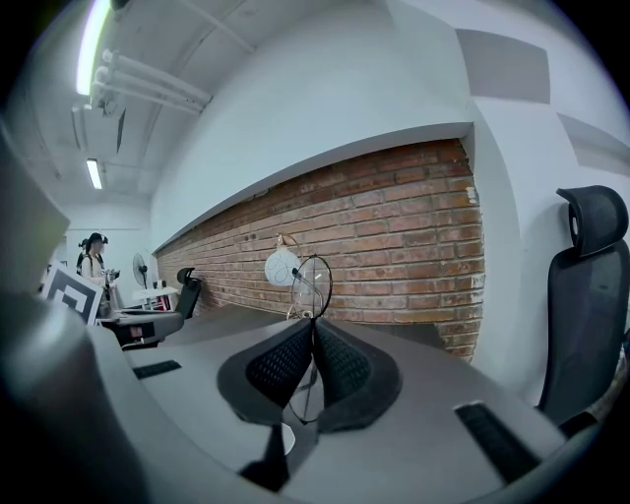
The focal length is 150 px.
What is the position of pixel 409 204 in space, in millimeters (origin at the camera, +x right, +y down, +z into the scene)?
(339, -172, 479)

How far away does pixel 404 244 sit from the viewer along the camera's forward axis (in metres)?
0.498

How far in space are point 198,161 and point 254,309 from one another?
4.249 feet

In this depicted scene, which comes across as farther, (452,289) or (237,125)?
(237,125)

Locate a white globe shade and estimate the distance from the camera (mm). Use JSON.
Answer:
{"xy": [282, 265], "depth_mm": 478}

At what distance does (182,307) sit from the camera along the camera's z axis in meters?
1.035

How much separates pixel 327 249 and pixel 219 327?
66.7 cm

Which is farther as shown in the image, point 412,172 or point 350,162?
point 350,162

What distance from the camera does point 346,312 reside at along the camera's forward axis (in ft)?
2.018

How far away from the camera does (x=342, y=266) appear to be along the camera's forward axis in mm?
612

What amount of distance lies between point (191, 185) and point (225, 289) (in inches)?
38.21

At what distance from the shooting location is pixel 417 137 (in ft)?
1.218

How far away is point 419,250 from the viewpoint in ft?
1.554

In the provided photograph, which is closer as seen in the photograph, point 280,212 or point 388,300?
point 388,300

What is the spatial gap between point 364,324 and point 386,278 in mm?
215

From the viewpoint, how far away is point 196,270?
1326 mm

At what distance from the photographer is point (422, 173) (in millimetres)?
443

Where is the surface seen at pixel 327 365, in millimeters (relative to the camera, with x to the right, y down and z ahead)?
(8, 78, 86)
